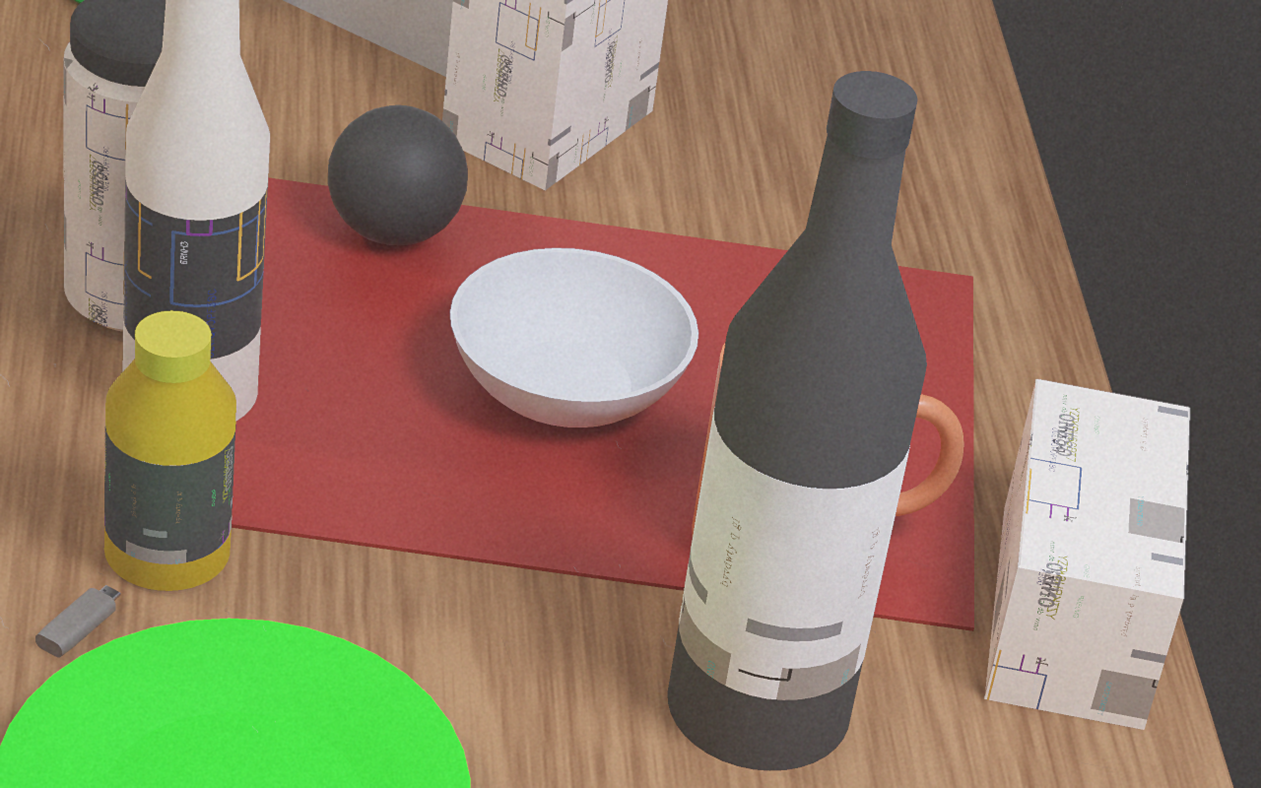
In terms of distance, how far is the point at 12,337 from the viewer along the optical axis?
1434 millimetres

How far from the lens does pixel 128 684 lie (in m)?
1.254

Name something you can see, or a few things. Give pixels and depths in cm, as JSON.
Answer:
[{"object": "bottle", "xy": [169, 458], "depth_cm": 126.8}, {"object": "plug", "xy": [77, 621], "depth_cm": 128.4}]

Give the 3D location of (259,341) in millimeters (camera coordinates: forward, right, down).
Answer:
(1397, -164, -23)

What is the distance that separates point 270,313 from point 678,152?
10.01 inches

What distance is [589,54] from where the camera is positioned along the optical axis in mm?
1545

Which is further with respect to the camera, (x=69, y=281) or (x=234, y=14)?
(x=69, y=281)

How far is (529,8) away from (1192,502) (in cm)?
77.9

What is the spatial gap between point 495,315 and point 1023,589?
0.997 ft

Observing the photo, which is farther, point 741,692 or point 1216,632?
point 1216,632

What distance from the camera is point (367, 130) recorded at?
4.856 ft

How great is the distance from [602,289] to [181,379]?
271 mm

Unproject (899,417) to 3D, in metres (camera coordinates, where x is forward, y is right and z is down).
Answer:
(1.173, 0.100, 0.009)

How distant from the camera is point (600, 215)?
1.559 metres

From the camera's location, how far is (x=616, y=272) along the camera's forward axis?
4.805 feet

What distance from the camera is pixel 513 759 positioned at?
4.141 feet

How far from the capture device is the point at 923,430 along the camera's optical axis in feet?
4.762

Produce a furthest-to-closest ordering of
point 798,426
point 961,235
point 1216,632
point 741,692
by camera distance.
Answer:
1. point 1216,632
2. point 961,235
3. point 741,692
4. point 798,426
